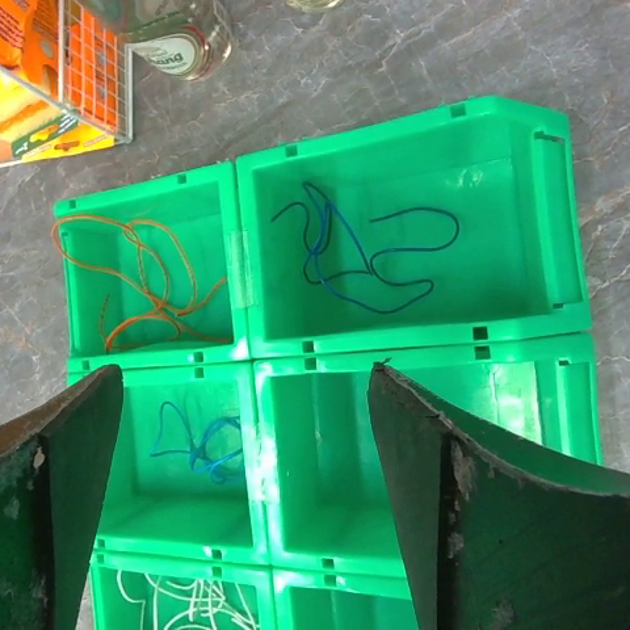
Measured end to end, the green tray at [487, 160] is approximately 180 mm.
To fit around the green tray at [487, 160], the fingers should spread 119 mm.
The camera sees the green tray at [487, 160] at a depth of 316 mm.
